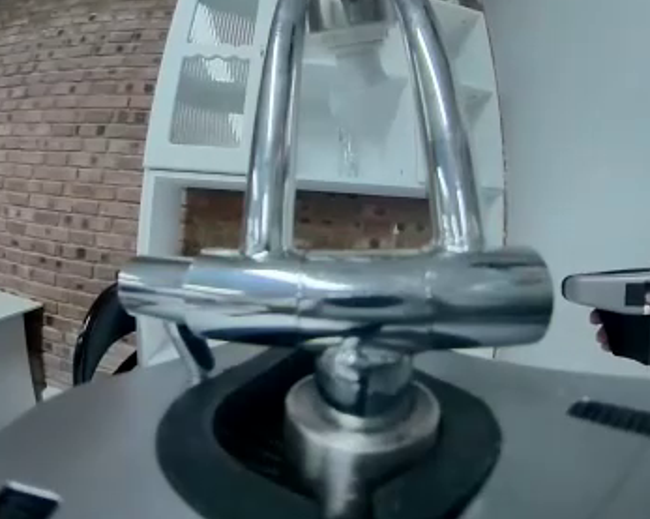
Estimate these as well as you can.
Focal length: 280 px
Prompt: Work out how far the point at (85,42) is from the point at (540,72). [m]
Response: The distance is about 1.889 m.

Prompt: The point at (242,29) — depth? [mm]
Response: 556 mm or so.

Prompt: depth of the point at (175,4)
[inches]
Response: It's roughly 29.4 in from the lens.

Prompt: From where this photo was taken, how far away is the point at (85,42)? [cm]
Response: That's 70.5 cm.

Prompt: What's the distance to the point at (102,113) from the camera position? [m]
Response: Roughly 0.784 m from the viewpoint.

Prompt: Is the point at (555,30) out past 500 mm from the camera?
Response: yes

